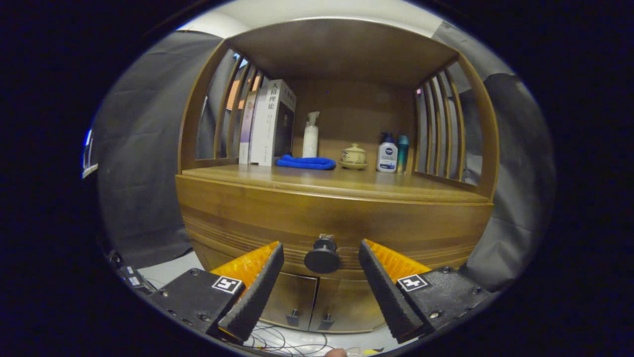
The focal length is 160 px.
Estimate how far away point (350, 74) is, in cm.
41.0
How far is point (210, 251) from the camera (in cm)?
21.1
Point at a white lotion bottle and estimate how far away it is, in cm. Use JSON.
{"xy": [386, 155], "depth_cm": 46.5}
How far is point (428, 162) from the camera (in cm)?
38.1
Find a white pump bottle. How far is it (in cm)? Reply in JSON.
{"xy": [310, 136], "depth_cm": 47.1}
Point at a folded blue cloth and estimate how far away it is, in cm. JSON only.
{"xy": [306, 162], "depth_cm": 38.2}
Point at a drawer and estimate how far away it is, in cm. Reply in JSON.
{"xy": [336, 223], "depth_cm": 17.4}
